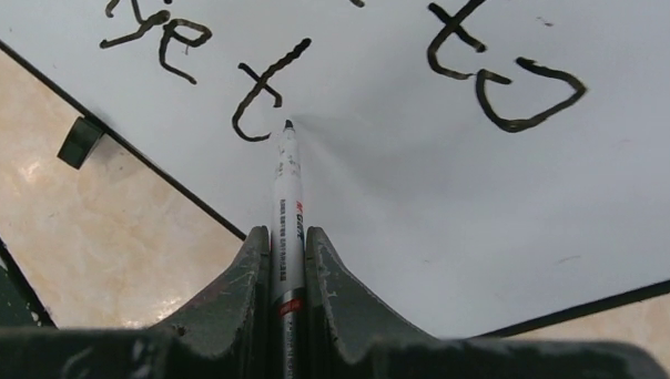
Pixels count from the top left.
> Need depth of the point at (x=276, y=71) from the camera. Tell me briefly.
7.1 inches from the camera.
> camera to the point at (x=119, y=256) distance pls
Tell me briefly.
Approximately 10.8 inches.
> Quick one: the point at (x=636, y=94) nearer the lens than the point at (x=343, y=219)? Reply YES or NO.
YES
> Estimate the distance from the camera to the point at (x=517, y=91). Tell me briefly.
About 5.9 inches.
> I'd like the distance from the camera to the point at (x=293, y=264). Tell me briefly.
I'd say 4.2 inches.
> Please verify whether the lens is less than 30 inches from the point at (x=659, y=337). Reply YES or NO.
YES
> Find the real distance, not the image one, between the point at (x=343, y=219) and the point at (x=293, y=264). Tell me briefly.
Somewhere around 4.6 inches.
